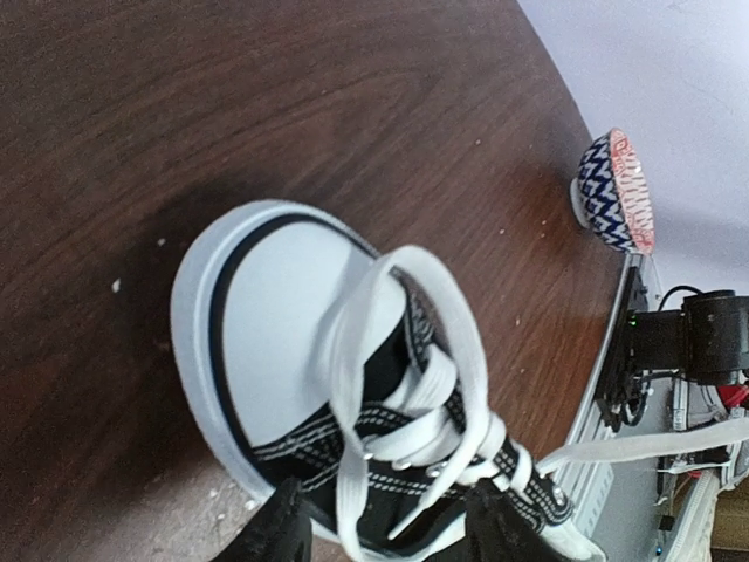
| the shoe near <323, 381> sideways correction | Left: 0.7 in. |
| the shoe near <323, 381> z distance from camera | 4.2 in. |
